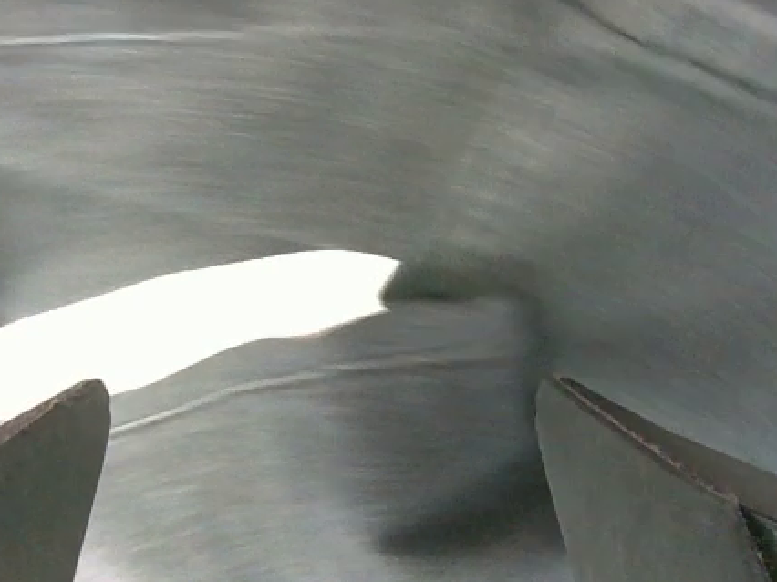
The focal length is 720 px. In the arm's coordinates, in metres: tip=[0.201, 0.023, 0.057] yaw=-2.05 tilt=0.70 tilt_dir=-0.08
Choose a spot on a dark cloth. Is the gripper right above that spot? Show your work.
Dark cloth: at (613, 117)
Spot straight below the gripper: (392, 318)
Offset right in the picture ~ 0.058 m
Offset up in the picture ~ 0.058 m
Picture right, in the arm's axes = (cos(yaw), sin(yaw)) = (cos(-2.05), sin(-2.05)) = (-0.461, -0.887)
Picture up, in the arm's axes = (-sin(yaw), cos(yaw)) = (0.887, -0.461)
Move = offset right * picture right + offset up * picture up = 0.058 * (-0.461, -0.887) + 0.058 * (0.887, -0.461) = (0.025, -0.078) m
Target = tip + move = (0.201, 0.023) + (0.025, -0.078) = (0.226, -0.055) m
Length of the move = sqrt(0.025**2 + (-0.078)**2) = 0.082 m
Lined up (within 0.02 m)? 0.082 >= 0.02, so no
